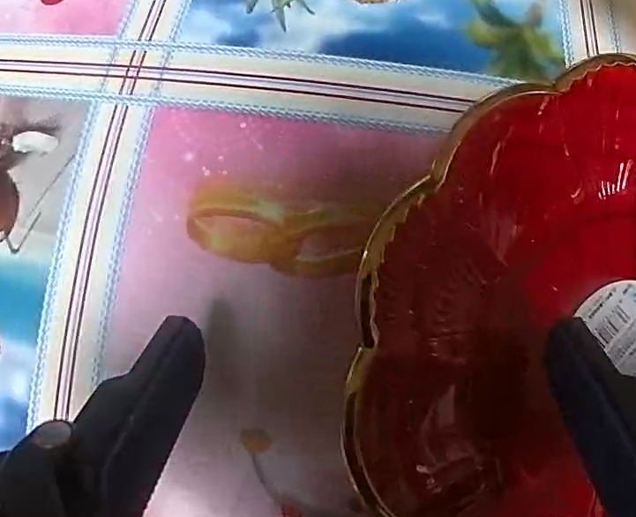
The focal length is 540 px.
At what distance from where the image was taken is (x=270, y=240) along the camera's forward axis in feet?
0.474

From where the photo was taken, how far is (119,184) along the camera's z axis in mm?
149

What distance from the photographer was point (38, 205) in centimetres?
14.9

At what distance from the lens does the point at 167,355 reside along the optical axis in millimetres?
104

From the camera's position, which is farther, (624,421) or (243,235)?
(243,235)

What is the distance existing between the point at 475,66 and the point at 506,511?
0.128 meters

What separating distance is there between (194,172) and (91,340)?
2.19 inches

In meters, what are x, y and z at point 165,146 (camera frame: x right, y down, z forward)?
(-0.045, -0.031, 0.151)

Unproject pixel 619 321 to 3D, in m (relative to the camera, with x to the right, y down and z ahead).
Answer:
(0.083, 0.020, 0.135)

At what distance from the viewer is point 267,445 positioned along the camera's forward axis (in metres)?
0.134

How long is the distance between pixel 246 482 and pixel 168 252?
64mm

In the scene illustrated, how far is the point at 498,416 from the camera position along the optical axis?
0.429 ft

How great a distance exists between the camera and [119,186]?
0.488 ft

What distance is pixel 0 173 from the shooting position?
15.1 centimetres

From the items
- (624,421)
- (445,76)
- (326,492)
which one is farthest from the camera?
(445,76)

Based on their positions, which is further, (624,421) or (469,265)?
(469,265)

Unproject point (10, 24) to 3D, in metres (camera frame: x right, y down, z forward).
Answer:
(-0.116, -0.080, 0.163)

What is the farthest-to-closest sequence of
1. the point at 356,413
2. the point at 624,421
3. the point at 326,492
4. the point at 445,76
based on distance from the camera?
1. the point at 445,76
2. the point at 326,492
3. the point at 356,413
4. the point at 624,421

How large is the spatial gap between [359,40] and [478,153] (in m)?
0.061

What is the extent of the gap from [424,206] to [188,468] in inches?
3.56

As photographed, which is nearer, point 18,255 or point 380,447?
point 380,447

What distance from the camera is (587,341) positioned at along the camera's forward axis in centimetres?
10.0

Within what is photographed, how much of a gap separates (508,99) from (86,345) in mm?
128
